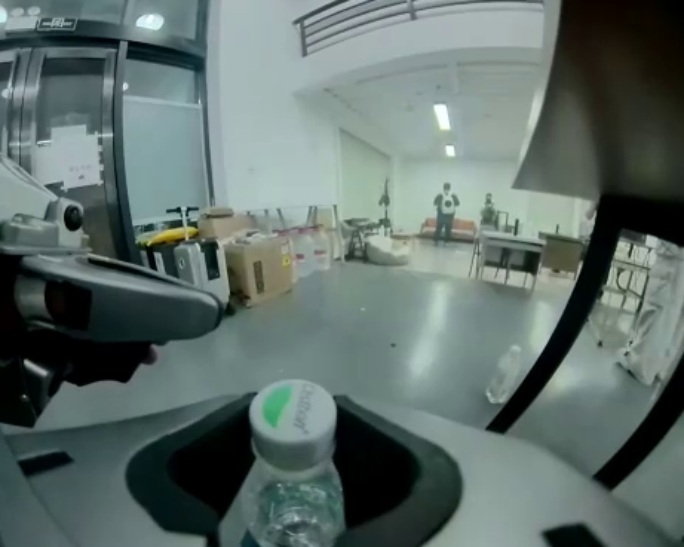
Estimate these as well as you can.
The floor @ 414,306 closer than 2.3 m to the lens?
yes
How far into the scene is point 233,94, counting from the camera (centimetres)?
182.7 cm
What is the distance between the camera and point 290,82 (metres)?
2.474 m
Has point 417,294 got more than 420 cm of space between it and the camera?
no
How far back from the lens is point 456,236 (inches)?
266.4 in
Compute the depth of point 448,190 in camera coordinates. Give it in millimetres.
6166 mm
